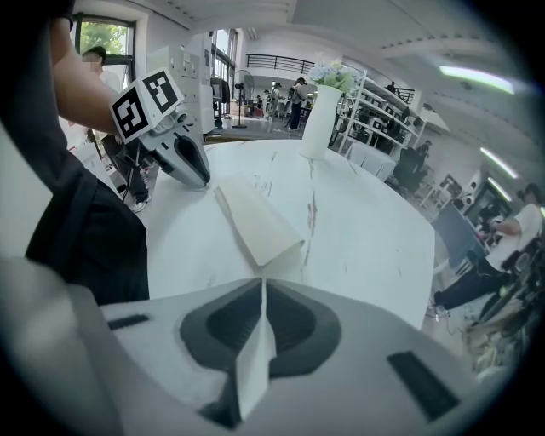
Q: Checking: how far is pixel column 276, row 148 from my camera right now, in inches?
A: 17.7 in
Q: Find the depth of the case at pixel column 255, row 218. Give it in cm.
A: 17.4 cm
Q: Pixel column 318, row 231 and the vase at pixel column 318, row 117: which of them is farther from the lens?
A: The vase at pixel column 318, row 117
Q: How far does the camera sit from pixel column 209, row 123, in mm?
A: 2344 mm
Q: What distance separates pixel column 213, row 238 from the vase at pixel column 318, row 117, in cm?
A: 43.9 cm
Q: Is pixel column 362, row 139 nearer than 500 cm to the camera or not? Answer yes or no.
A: Yes
